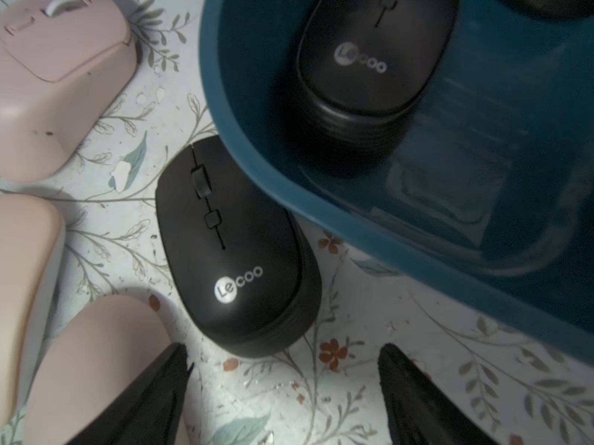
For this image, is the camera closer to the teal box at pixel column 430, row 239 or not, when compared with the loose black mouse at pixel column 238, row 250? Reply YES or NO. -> NO
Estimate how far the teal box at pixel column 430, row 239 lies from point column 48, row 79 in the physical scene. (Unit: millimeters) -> In the real scene, point column 48, row 79 and the teal box at pixel column 430, row 239 are separated by 194 millimeters, point to point.
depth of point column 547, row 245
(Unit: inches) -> The distance from the camera to point column 547, row 245 is 4.7 inches.
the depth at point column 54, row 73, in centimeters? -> The range from the camera to point column 54, row 73 is 11.0 centimeters.
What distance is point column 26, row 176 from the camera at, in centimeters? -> In camera coordinates, point column 26, row 176 has a depth of 12.8 centimeters.
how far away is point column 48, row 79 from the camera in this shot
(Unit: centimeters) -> Relative to the camera, point column 48, row 79 sits at a depth of 11.0 centimeters.
